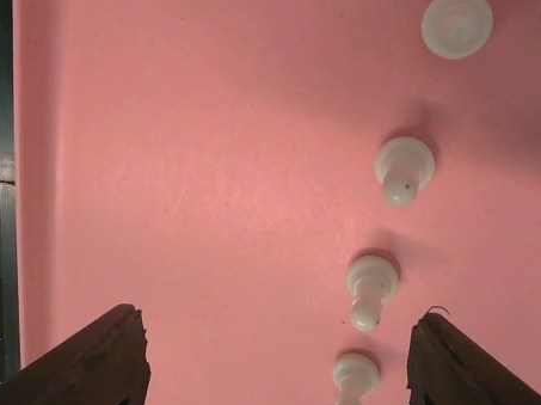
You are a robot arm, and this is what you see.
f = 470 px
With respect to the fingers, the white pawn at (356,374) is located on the right.
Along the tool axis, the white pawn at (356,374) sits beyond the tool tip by 40 mm.
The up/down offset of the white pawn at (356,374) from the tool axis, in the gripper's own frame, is 58 mm down.
